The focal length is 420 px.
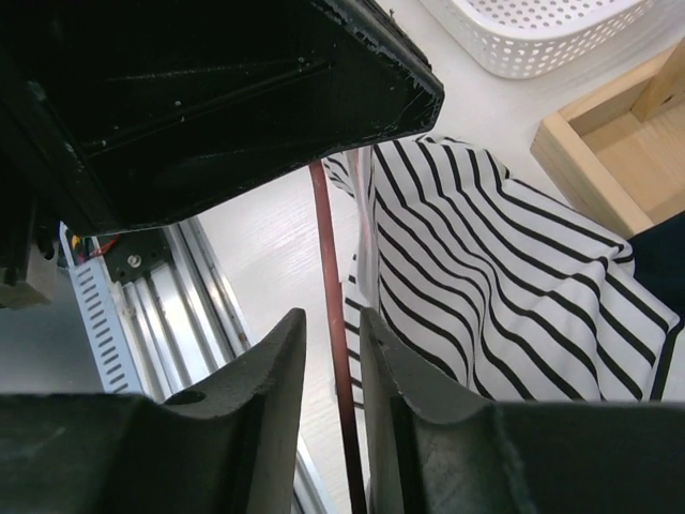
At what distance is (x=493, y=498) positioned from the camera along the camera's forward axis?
0.036 metres

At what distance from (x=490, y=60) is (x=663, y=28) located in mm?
175

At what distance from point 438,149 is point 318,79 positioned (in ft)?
1.015

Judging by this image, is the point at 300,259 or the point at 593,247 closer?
the point at 593,247

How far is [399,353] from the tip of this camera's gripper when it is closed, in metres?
0.050

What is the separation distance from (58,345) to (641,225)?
560 millimetres

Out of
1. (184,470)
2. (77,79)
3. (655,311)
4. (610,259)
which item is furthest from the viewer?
(610,259)

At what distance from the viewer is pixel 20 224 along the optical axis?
0.070m

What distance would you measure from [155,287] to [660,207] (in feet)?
1.598

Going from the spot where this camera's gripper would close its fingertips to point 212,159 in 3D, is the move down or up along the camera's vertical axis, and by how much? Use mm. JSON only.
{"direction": "up", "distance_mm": 42}

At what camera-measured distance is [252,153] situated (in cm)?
9.4

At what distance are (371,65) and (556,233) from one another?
0.270 m

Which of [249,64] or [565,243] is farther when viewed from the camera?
[565,243]

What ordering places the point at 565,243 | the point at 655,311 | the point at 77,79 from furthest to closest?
the point at 565,243 > the point at 655,311 > the point at 77,79

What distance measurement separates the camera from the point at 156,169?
0.086 meters

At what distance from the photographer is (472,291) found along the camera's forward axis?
322 mm

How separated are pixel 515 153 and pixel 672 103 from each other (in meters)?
0.138

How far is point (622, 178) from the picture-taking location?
37.1 cm

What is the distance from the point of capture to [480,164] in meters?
0.365

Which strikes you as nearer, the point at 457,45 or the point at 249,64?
the point at 249,64

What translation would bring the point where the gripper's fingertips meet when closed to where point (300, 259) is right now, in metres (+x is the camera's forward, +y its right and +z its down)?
(0.270, -0.038, -0.021)

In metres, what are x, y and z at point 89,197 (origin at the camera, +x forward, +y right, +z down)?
(0.077, -0.047, -0.012)

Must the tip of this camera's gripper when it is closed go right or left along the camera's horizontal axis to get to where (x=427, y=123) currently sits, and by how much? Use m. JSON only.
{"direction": "right", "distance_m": 0.026}

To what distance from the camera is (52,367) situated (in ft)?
1.443

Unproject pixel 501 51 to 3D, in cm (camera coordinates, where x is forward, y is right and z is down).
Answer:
(37.6, 14.4, -18.9)

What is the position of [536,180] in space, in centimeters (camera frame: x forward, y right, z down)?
(39.0, 18.2, -7.5)

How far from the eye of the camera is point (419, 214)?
372mm
